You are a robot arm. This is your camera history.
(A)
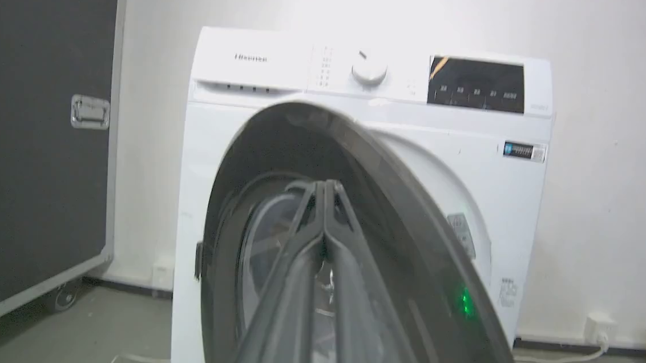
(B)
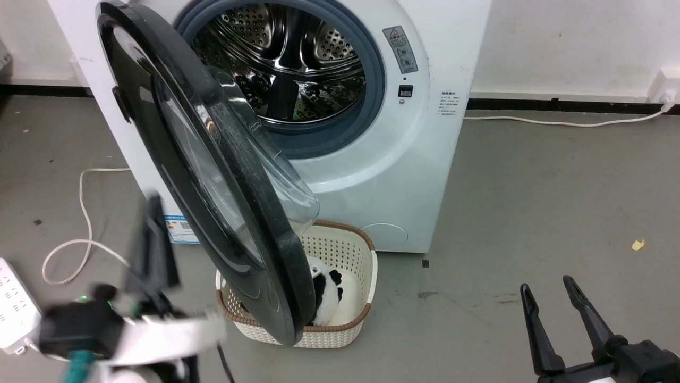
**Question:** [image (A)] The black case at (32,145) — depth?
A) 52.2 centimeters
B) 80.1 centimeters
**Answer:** B)

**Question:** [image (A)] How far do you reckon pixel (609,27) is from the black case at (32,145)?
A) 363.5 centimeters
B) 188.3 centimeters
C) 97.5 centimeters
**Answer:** B)

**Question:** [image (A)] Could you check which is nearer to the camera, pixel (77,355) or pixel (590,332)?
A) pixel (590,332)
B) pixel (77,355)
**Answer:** B)

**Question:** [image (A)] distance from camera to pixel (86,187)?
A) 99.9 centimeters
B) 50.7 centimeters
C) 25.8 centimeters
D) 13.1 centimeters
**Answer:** A)

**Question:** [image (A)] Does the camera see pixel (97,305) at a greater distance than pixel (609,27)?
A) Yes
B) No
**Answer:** A)

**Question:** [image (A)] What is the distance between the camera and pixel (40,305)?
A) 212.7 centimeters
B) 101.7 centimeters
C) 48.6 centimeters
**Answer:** B)

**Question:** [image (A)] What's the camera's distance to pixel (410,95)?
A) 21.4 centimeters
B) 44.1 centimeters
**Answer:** B)

